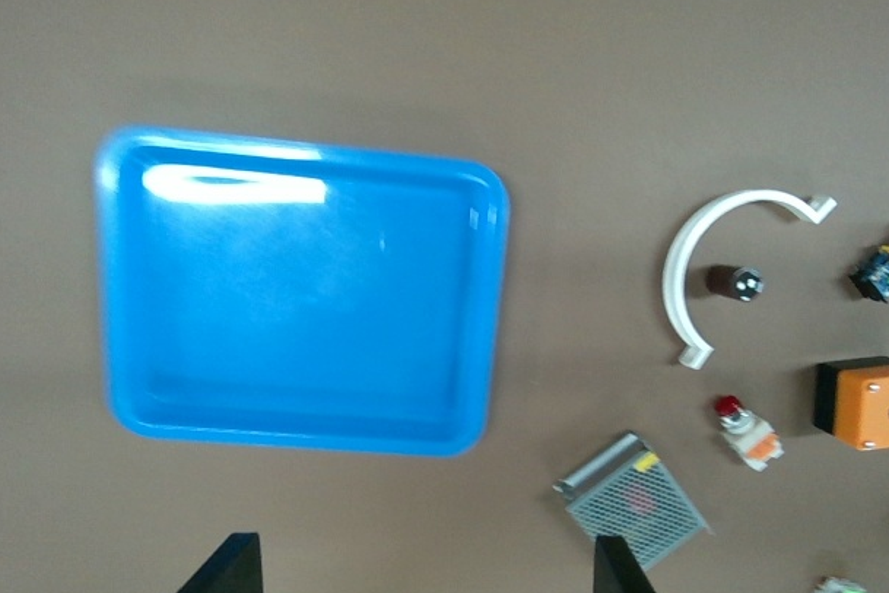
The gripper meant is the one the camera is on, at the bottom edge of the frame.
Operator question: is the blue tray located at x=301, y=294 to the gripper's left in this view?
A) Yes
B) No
A) Yes

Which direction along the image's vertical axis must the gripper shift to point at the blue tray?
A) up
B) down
A) up

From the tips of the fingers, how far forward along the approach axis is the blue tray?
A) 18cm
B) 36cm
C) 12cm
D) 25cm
B) 36cm

